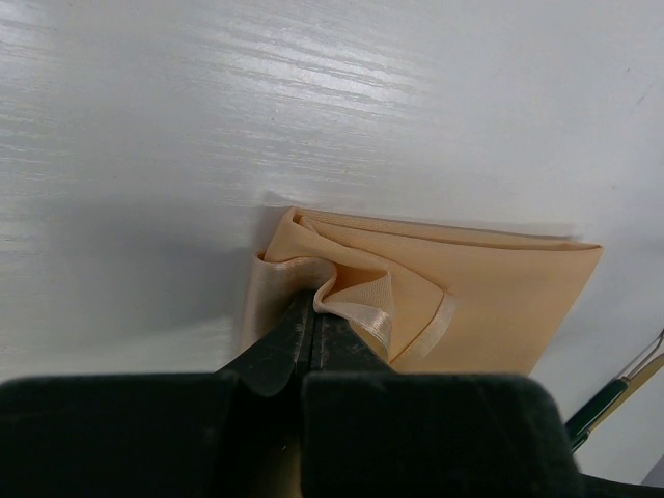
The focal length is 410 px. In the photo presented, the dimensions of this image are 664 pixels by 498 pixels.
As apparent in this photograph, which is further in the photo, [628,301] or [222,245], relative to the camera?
[628,301]

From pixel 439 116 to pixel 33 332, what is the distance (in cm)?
14.5

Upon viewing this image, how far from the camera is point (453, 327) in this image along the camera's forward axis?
8.07 inches

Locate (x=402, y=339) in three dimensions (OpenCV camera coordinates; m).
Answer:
(0.031, 0.039, 0.189)

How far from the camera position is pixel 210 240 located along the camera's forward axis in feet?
0.414

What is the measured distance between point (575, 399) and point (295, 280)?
304 mm

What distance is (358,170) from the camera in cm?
13.8

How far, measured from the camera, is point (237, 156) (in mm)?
118

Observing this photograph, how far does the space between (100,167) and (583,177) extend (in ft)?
0.665

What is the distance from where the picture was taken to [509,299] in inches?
8.35

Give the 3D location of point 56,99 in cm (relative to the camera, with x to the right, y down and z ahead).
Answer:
(-6.5, -3.6, 9.3)

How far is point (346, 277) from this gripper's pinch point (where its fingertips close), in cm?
1.4

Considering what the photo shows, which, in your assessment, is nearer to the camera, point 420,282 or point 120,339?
point 120,339

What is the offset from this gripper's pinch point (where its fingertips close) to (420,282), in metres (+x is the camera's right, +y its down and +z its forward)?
(0.043, -0.004, 0.024)

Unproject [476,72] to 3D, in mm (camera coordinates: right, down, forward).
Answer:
(49, -64, 140)

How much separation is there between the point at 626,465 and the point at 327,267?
1.900 feet

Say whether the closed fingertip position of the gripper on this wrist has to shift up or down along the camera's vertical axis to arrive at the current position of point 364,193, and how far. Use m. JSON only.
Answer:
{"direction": "up", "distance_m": 0.038}

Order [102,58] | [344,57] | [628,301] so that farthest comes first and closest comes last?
[628,301], [344,57], [102,58]

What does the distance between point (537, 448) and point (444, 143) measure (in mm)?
133

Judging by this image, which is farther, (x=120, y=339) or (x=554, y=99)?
(x=554, y=99)

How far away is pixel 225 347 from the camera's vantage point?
14.8cm

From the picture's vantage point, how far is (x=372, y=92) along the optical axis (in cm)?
12.7

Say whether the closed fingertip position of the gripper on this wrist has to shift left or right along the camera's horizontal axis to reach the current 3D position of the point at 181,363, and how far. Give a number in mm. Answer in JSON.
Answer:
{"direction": "left", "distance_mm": 49}

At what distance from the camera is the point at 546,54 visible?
0.150 metres

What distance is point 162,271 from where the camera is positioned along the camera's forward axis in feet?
0.407

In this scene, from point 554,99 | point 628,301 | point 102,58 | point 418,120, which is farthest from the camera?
point 628,301
